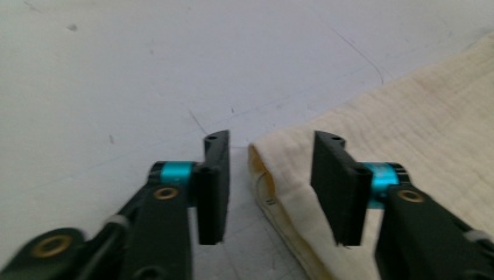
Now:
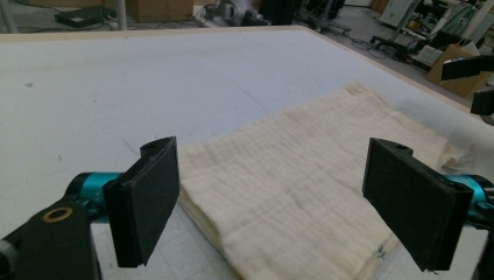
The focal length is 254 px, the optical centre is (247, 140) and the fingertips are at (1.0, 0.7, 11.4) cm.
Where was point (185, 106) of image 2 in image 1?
[269, 64]
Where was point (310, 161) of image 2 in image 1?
[462, 165]
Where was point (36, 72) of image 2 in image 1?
[81, 10]
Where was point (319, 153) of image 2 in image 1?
[474, 150]
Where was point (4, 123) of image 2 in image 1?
[46, 83]
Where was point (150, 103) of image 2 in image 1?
[222, 57]
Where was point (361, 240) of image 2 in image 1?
out of view
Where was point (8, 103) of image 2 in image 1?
[50, 53]
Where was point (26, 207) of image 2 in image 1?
[73, 215]
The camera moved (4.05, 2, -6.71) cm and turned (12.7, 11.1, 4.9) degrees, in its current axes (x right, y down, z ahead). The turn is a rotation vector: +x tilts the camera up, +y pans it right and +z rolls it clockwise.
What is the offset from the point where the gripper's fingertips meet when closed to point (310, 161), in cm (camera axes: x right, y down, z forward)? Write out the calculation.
In image 1: (462, 165)
Lens distortion: small
Corrected for the turn = (462, 165) rotated by (-12.7, -11.1, -4.9) degrees = (398, 202)
Parallax in x = 398 − 310 = 88 px
Pixels from centre = 398 − 247 = 151 px
Depth = (focal length × move right − pixels from centre × move ahead) / parallax = (254 × 4.05 − 151 × (-6.71)) / 88 = (1028.7 − (-1013.21)) / 88 = 2041.91 / 88 = 23.2 cm
Right of the camera = (x − centre x) × depth / focal length = (310 − 247) × 23.2 / 254 = 5.8 cm
Down from the camera = (y − centre y) × depth / focal length = (161 − 140) × 23.2 / 254 = 1.9 cm
From the fingertips = (right, down, depth) − fingertips = (5.8, 1.9, 23.2) − (1.0, 0.7, 11.4) = (4.8, 1.2, 11.8) cm
Between the fingers? no
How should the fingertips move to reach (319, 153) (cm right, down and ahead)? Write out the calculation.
In image 1: (474, 150)
Lens distortion: small
Corrected for the turn = (474, 150) rotated by (-12.7, -11.1, -4.9) degrees = (404, 187)
Parallax in x = 404 − 319 = 85 px
Pixels from centre = 404 − 247 = 157 px
Depth = (focal length × move right − pixels from centre × move ahead) / parallax = (254 × 4.05 − 157 × (-6.71)) / 85 = (1028.7 − (-1053.47)) / 85 = 2082.17 / 85 = 24.5 cm
Right of the camera = (x − centre x) × depth / focal length = (319 − 247) × 24.5 / 254 = 6.9 cm
Down from the camera = (y − centre y) × depth / focal length = (153 − 140) × 24.5 / 254 = 1.3 cm
From the fingertips = (right, down, depth) − fingertips = (6.9, 1.3, 24.5) − (1.0, 0.7, 11.4) = (5.9, 0.6, 13.1) cm
Between the fingers? no
